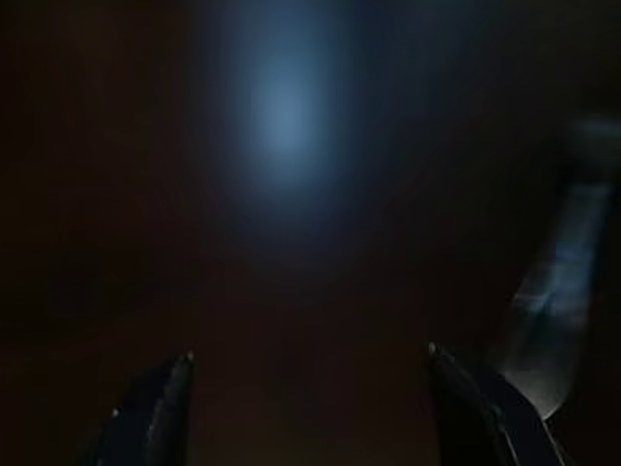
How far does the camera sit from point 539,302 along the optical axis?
19.8 cm

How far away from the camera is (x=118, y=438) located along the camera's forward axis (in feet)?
0.251

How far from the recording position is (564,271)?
0.207m

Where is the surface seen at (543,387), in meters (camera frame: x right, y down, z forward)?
(0.063, 0.042, 0.179)

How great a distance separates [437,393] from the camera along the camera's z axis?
10.0cm

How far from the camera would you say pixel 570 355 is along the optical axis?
18.5 centimetres

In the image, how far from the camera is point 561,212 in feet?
0.742

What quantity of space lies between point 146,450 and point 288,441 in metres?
0.093

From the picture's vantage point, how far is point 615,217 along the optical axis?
225 millimetres

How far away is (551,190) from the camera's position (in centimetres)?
23.4

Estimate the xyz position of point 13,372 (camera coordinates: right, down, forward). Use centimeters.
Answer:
(-8.4, 4.0, 17.7)

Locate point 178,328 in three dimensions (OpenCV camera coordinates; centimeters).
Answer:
(-3.9, 2.8, 18.9)

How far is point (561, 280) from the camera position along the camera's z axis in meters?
0.205
